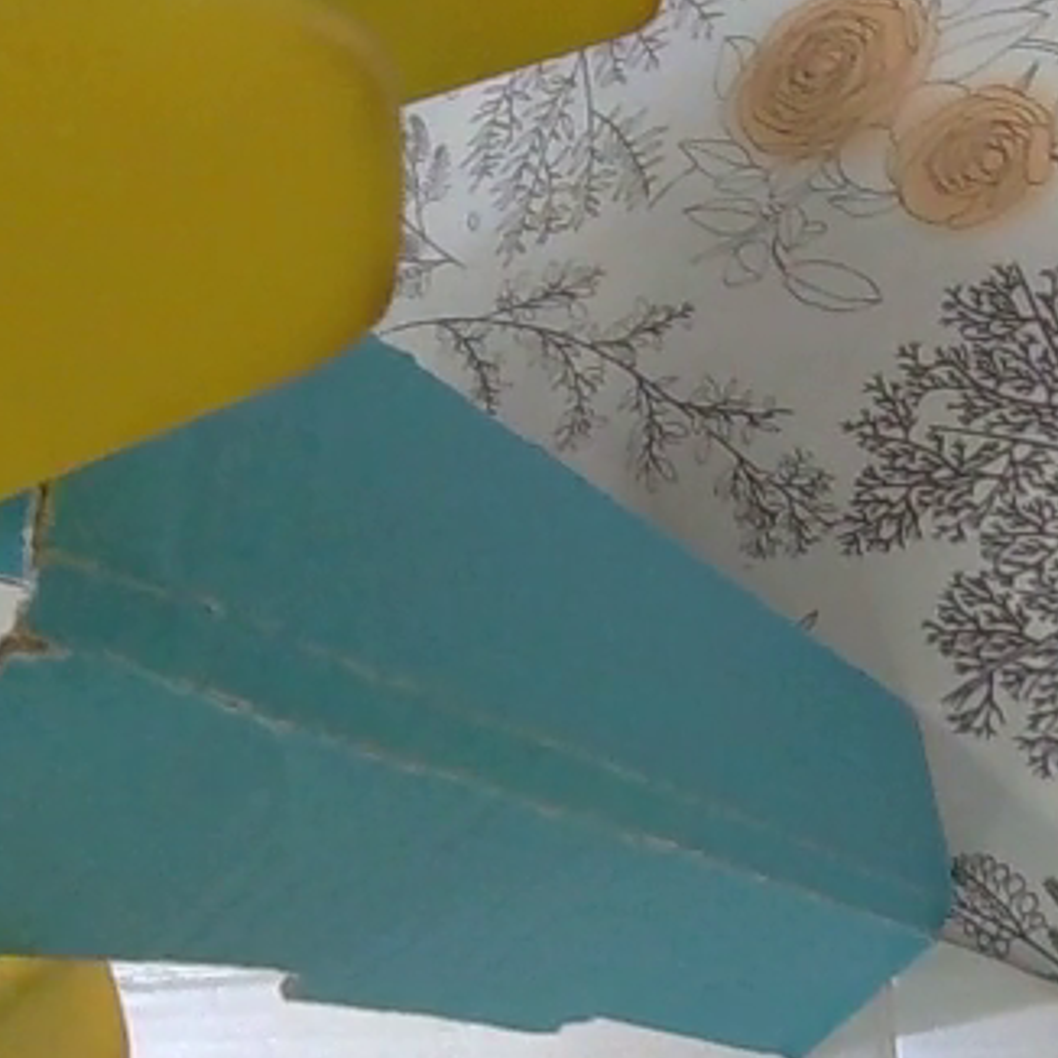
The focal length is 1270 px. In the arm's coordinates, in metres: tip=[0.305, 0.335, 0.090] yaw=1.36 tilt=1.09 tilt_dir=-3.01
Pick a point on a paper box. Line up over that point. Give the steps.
Paper box: pixel (420, 709)
Spot straight below the gripper: (638, 994)
Gap right in the picture ~ -0.007 m
Gap up in the picture ~ 0.018 m
Picture right, in the arm's axes = (cos(yaw), sin(yaw)) = (cos(1.36), sin(1.36)) = (0.209, 0.978)
Picture up, in the arm's axes = (-sin(yaw), cos(yaw)) = (-0.978, 0.209)
Move = gap right * picture right + gap up * picture up = -0.007 * (0.209, 0.978) + 0.018 * (-0.978, 0.209) = (-0.019, -0.003) m
Goal = tip + move = (0.305, 0.335) + (-0.019, -0.003) = (0.286, 0.332) m
Length of the move = sqrt((-0.019)**2 + (-0.003)**2) = 0.019 m
Lined up before the move (within 0.02 m)? 0.019 < 0.02, so yes
